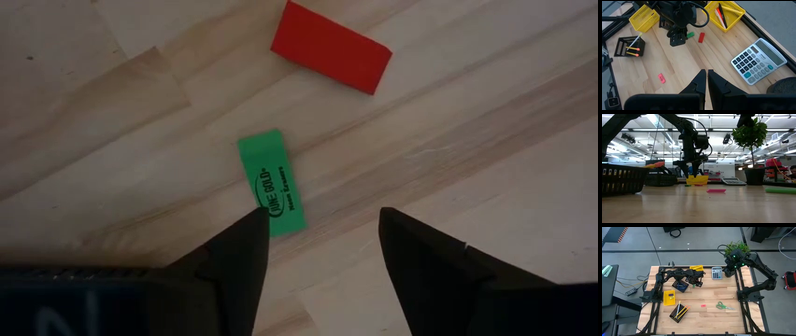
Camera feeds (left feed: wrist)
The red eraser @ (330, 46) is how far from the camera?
0.124 m.
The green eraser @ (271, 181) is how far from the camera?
0.140 m.
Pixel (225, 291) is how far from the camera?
0.061 m.
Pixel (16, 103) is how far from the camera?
0.123 m.
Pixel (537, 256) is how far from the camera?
0.177 m.
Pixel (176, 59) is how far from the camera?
0.125 m.
